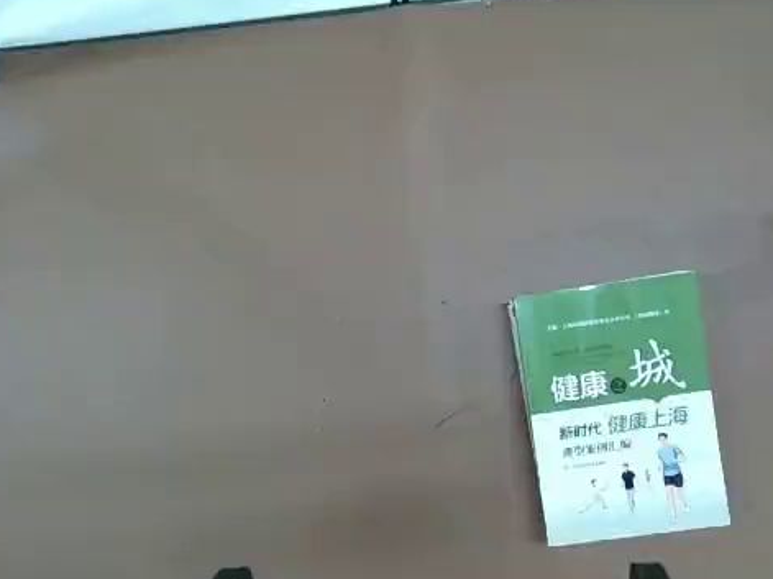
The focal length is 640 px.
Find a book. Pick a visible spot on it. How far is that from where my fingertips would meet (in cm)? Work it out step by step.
Where the fingertips would meet: pixel (448, 568), depth ≈ 15.6 cm
Book: pixel (614, 351), depth ≈ 59.8 cm
Forward = object depth - fingertip depth = 59.8 - 15.6 = 44.2 cm
Right of the fingertips ≈ 13.2 cm
Down from the fingertips ≈ -4.9 cm
Distance = √(forward² + right² + down²) = √(44.2² + 13.2² + (-4.9)²) = 46.4 cm
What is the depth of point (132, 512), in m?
0.643
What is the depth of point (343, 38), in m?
0.641
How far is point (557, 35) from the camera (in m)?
0.639
